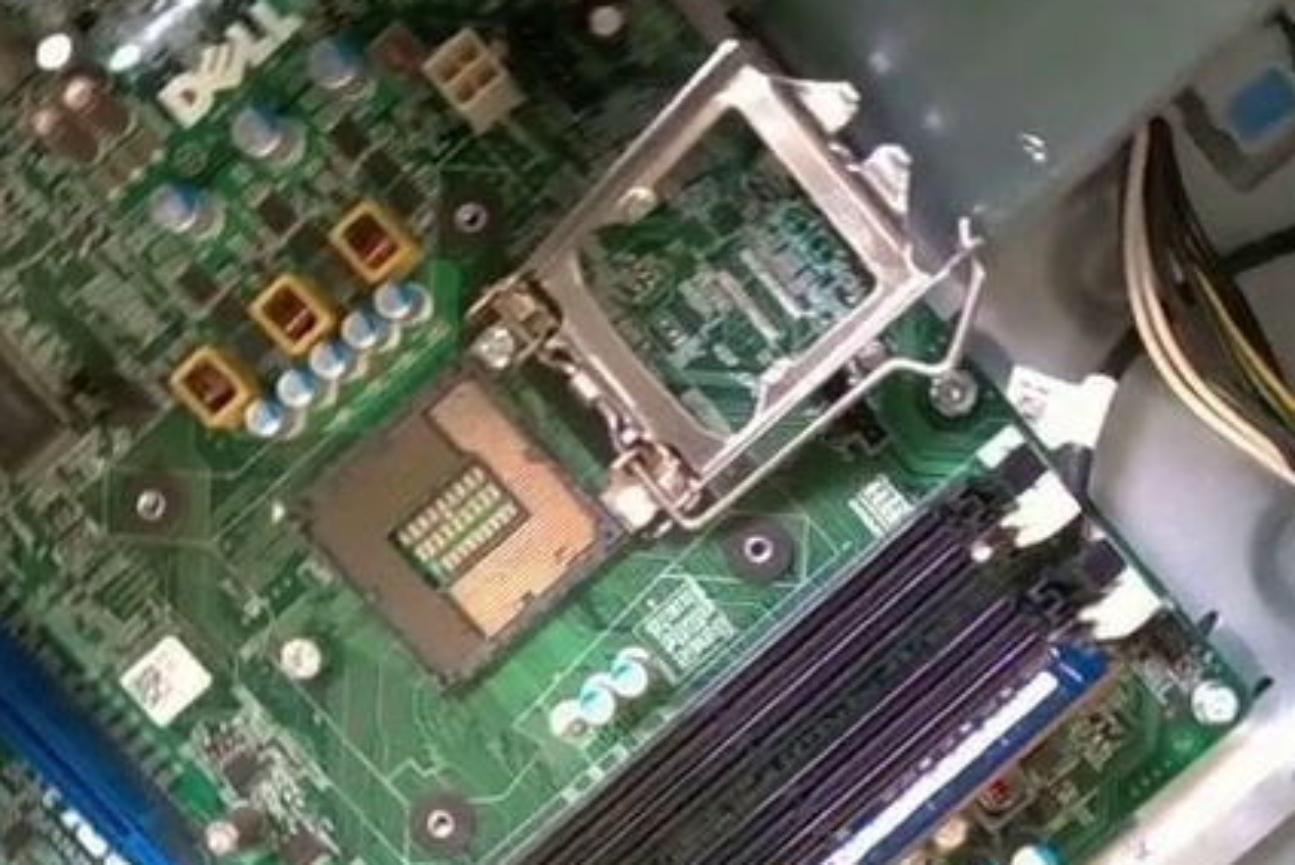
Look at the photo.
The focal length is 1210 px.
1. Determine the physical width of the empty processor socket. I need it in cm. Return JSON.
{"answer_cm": 4.0}
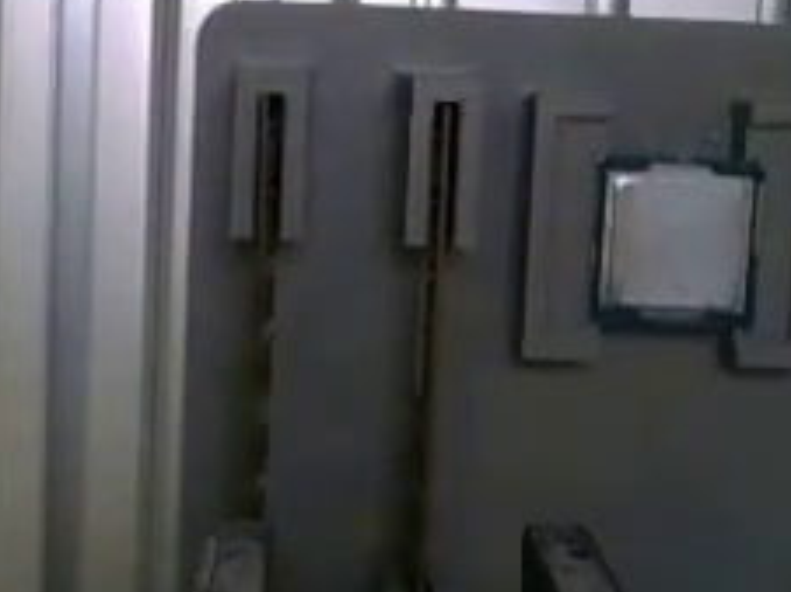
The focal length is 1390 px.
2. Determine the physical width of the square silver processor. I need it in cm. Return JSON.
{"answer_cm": 3.3}
